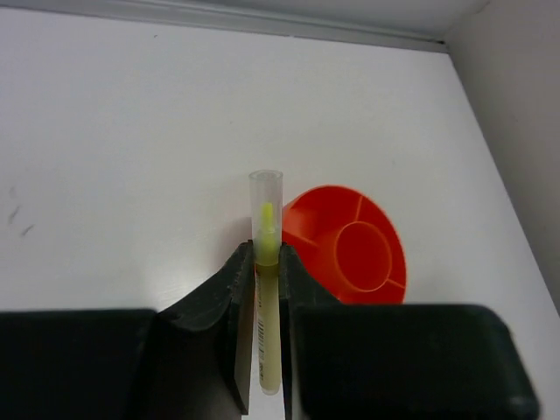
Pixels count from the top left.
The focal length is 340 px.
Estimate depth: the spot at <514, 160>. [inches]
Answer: 27 in
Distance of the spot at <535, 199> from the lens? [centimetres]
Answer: 68 cm
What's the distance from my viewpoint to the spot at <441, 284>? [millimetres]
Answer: 494 mm
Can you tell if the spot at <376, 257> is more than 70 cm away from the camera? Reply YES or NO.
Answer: NO
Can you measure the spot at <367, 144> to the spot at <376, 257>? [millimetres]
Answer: 243 mm
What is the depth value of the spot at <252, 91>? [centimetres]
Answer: 45 cm
